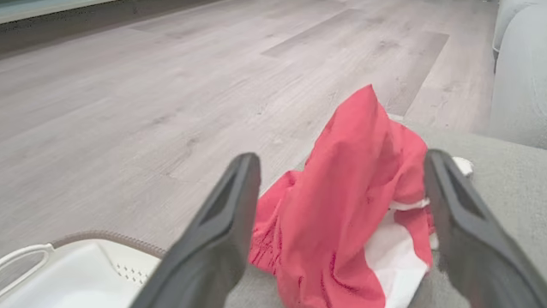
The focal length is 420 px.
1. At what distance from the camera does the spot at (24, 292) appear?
The photo places the spot at (24, 292) at a depth of 0.62 metres.
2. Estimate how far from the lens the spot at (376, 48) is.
The distance between the lens and the spot at (376, 48) is 2.04 metres.
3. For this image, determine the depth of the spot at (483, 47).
The camera sees the spot at (483, 47) at a depth of 2.09 metres.
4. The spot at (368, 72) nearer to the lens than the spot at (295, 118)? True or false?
False
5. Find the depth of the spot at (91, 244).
The spot at (91, 244) appears at a camera distance of 0.68 metres.
